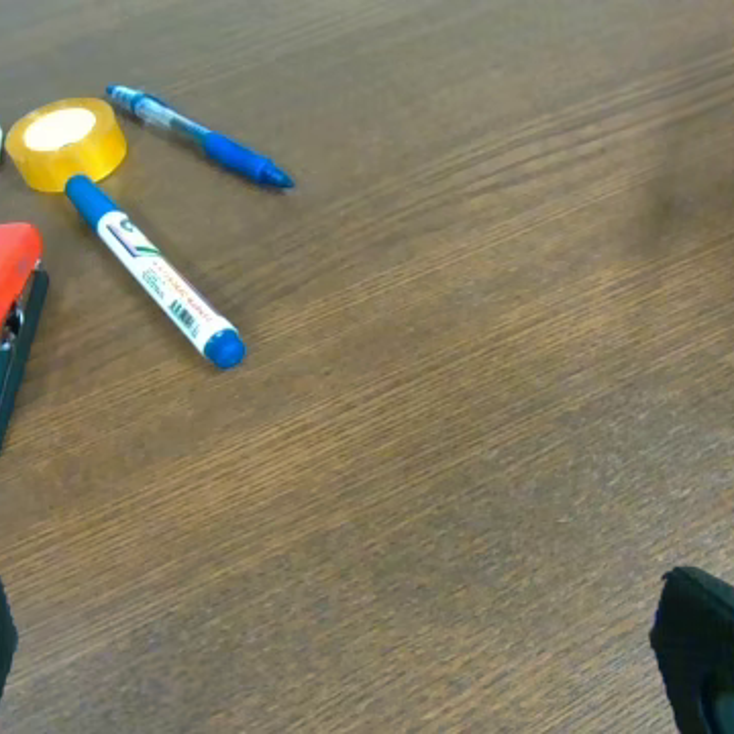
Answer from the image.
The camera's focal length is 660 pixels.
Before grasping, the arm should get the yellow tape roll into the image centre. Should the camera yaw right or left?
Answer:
left
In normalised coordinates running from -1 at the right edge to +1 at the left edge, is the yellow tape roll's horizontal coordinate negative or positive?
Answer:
positive
